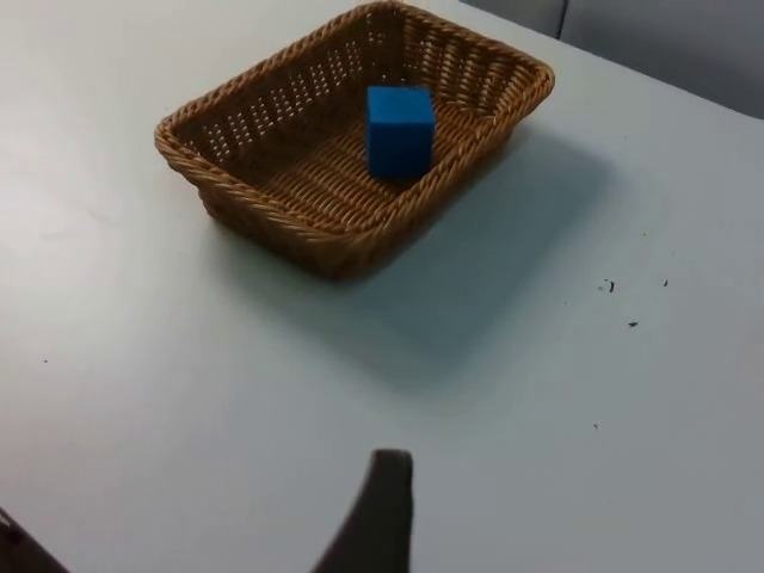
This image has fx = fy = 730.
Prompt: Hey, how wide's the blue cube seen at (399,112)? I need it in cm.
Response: Approximately 5.1 centimetres.

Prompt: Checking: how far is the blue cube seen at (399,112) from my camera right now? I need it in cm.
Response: Approximately 55.8 centimetres.

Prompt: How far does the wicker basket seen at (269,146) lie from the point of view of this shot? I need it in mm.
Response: Approximately 602 millimetres.

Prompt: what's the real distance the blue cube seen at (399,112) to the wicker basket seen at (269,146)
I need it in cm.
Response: Approximately 11.6 centimetres.

